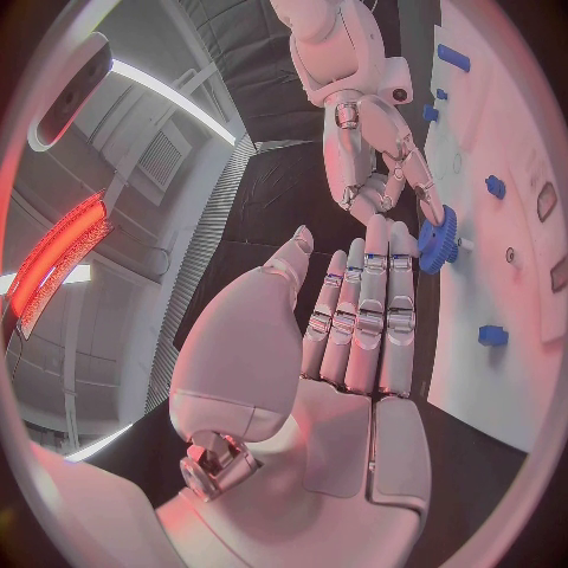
Comparing point (344, 233) with point (182, 307), the object at greater depth is point (182, 307).
From the camera's viewpoint, the farther of point (166, 144) and point (258, 134) is point (166, 144).
Point (193, 223) is at a depth of 1.65m.
